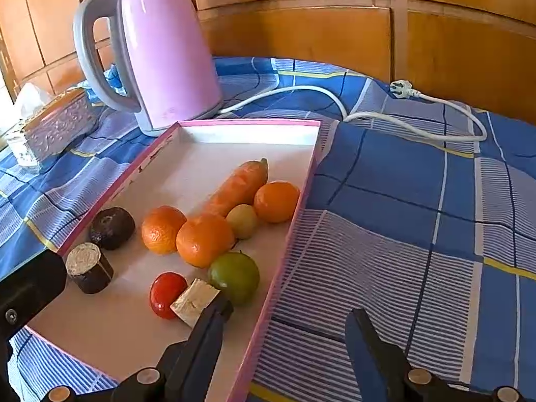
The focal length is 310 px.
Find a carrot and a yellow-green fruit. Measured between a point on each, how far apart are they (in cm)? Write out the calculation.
Carrot: at (248, 178), depth ≈ 26.3 cm
Yellow-green fruit: at (243, 219), depth ≈ 24.0 cm
Difference across the image ≈ 3.6 cm
Depth difference = 26.3 − 24.0 = 2.3 cm
Distance = √(difference across the image² + depth difference²) = √(3.6² + 2.3²) = 4.3 cm
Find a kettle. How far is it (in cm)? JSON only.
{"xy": [163, 61], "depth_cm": 34.8}
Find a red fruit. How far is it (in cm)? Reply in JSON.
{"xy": [169, 284], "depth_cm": 19.2}
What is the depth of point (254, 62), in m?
0.494
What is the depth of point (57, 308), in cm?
20.8
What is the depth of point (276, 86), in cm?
49.2
